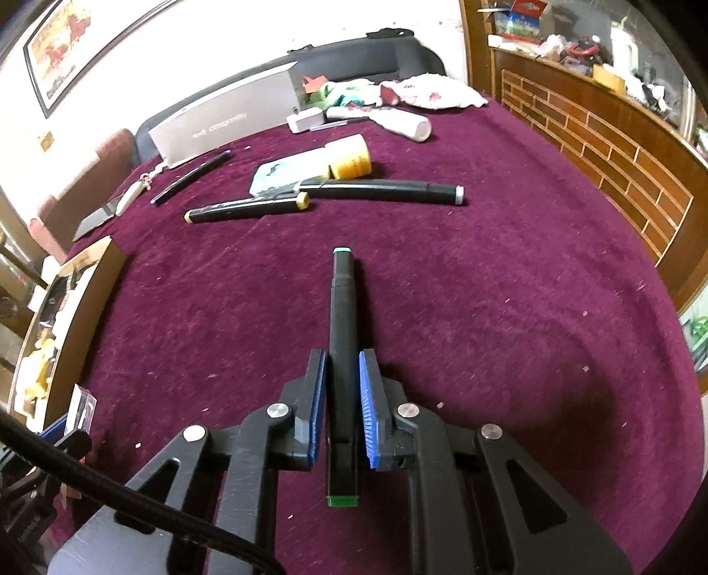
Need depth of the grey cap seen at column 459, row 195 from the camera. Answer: about 18.4 cm
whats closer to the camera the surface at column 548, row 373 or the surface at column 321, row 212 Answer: the surface at column 548, row 373
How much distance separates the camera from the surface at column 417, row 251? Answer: about 17.3 cm
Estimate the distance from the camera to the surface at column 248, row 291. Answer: about 18.4 cm
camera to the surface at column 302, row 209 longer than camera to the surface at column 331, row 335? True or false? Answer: true
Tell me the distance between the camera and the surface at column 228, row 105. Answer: about 34.2 cm
